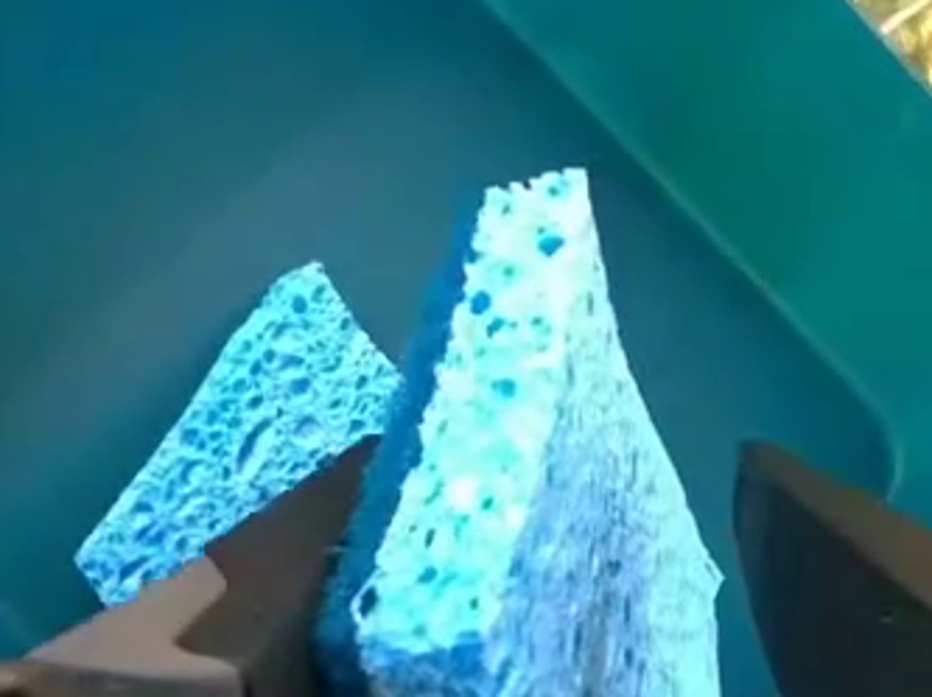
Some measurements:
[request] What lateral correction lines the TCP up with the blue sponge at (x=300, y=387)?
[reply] 4.8 cm to the left
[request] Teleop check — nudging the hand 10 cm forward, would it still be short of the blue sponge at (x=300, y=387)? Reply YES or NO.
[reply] NO
